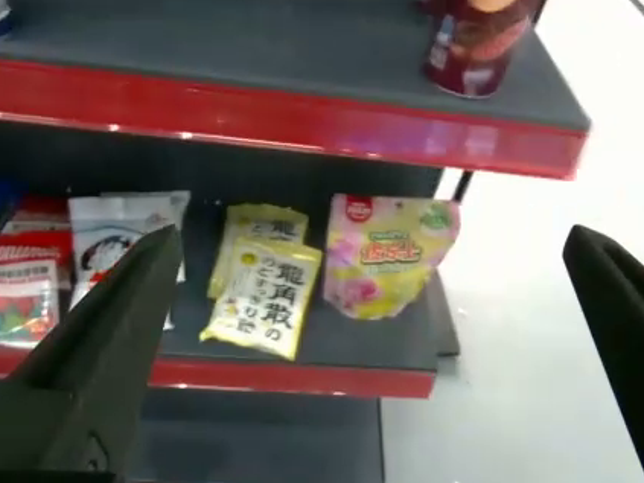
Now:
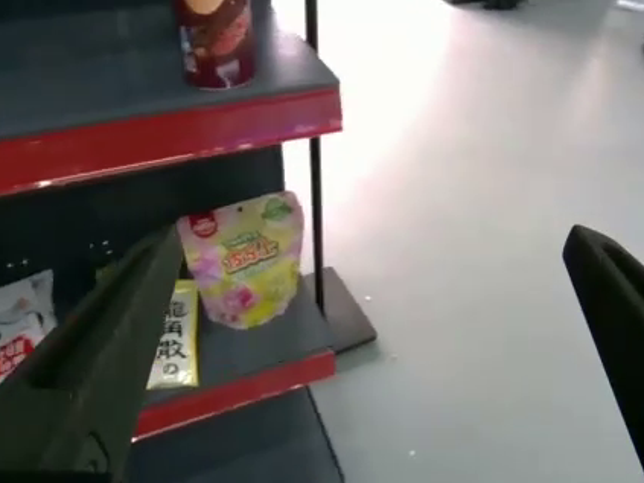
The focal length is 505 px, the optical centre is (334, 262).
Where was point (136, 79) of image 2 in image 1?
[368, 54]
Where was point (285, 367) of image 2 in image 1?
[381, 374]
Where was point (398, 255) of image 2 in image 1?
[506, 278]
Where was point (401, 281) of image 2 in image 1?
[500, 306]
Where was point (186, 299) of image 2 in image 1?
[308, 268]
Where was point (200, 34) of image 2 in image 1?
[466, 30]
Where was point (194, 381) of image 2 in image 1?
[290, 355]
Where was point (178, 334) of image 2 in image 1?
[290, 302]
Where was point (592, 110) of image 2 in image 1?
out of view
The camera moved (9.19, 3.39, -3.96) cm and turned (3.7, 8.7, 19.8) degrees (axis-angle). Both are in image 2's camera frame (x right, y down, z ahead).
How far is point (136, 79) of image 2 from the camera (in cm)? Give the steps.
Match in image 1: (368, 54)
Lens distortion: small
Without the rotation = (368, 54) rotated by (-3.7, -8.7, -19.8) degrees = (227, 102)
Disparity in x = 227 - 136 = 91 px
Pixels from centre = 227 - 334 = -107 px
Depth = (focal length * move right - pixels from centre * move ahead) / disparity = (505 * 9.19 - (-107) * (-3.96)) / 91 = (4640.95 - 423.72) / 91 = 4217.23 / 91 = 46.3 cm
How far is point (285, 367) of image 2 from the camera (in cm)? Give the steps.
Match in image 1: (381, 374)
Lens distortion: small
Without the rotation = (381, 374) rotated by (-3.7, -8.7, -19.8) degrees = (347, 397)
Disparity in x = 347 - 285 = 62 px
Pixels from centre = 347 - 334 = 13 px
Depth = (focal length * move right - pixels from centre * move ahead) / disparity = (505 * 9.19 - 13 * (-3.96)) / 62 = (4640.95 - (-51.48)) / 62 = 4692.43 / 62 = 75.7 cm
